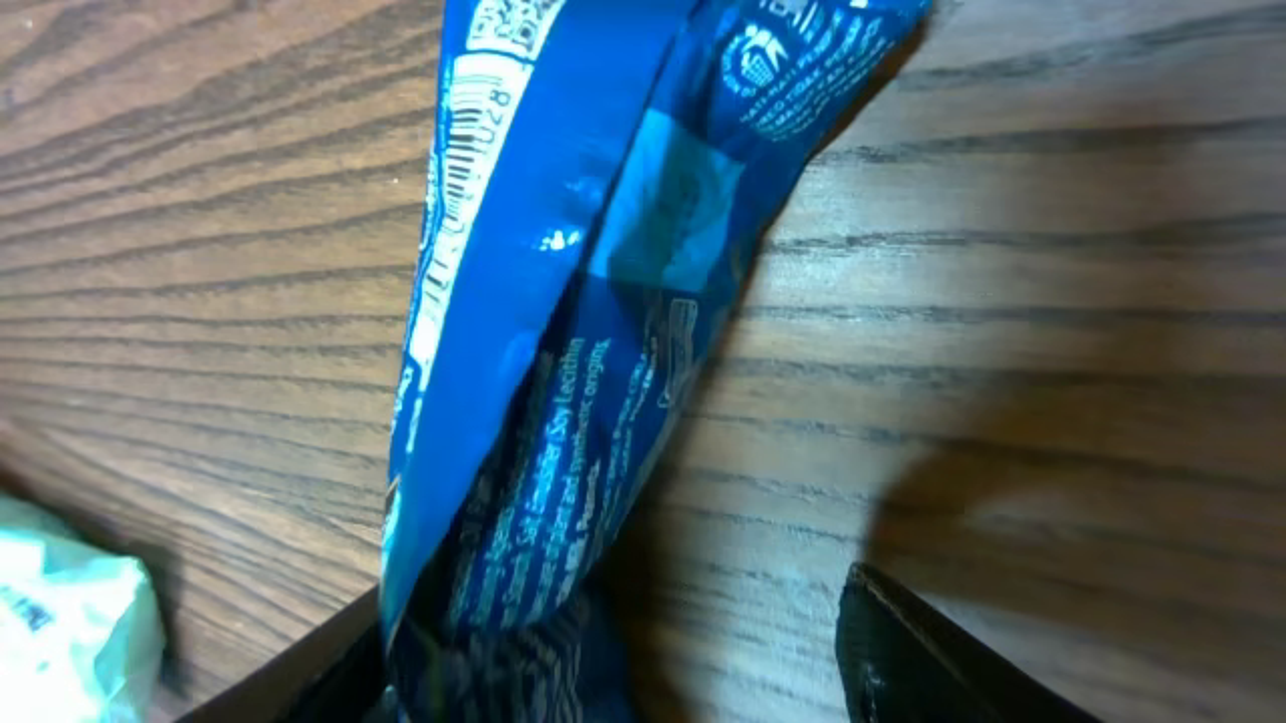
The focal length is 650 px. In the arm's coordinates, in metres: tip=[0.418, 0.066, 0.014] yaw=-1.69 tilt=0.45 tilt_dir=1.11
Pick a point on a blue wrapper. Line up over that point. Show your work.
Blue wrapper: at (639, 111)
Where the gripper would land: (687, 529)
Error right in the image ~ 0.005 m (measured parallel to the ground, though from here the point appears left of the landing spot)
Error up in the image ~ 0.065 m
Image right, in the arm's axes = (cos(yaw), sin(yaw)) = (cos(-1.69), sin(-1.69)) = (-0.119, -0.993)
Image up, in the arm's axes = (-sin(yaw), cos(yaw)) = (0.993, -0.119)
Move = error right * image right + error up * image up = 0.005 * (-0.119, -0.993) + 0.065 * (0.993, -0.119) = (0.064, -0.013) m
Target = tip + move = (0.418, 0.066) + (0.064, -0.013) = (0.482, 0.053) m
Length of the move = sqrt(0.064**2 + (-0.013)**2) = 0.065 m
Already lined up (within 0.02 m)? 0.065 >= 0.02, so no
